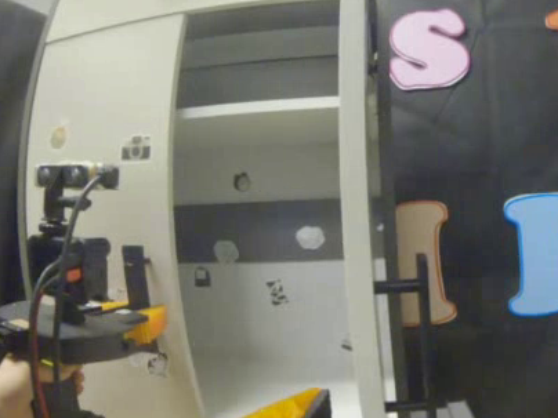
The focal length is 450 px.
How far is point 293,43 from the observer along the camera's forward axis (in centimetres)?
69.6

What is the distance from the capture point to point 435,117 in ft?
2.76

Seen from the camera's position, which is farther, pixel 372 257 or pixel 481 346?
pixel 481 346

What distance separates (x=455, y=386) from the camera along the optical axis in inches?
32.14

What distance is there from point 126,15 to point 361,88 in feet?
1.72

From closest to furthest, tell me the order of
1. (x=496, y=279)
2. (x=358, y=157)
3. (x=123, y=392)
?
(x=358, y=157) < (x=123, y=392) < (x=496, y=279)

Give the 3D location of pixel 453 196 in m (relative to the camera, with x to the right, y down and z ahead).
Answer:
(0.345, -0.029, 0.825)

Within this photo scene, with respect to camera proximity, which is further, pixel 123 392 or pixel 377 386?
pixel 123 392

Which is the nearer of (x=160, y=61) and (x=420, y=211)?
(x=160, y=61)

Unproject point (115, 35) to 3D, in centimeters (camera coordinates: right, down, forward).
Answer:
(-27.1, -28.3, 59.4)

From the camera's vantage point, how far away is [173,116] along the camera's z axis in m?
0.56

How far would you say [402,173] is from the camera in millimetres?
859

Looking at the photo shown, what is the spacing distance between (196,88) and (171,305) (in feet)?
1.62

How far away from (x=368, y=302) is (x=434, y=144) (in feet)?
2.27

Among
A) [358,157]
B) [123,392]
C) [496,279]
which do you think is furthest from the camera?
[496,279]

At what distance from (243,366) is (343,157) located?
68.6cm

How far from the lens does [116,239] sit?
55.4cm

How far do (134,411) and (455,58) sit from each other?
0.94 meters

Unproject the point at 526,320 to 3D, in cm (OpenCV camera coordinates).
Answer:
(49.3, 27.0, 77.1)

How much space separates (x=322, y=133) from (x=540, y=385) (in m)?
0.75

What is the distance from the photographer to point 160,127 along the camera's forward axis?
21.79 inches

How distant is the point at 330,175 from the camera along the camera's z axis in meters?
0.76

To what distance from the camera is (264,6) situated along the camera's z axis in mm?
555
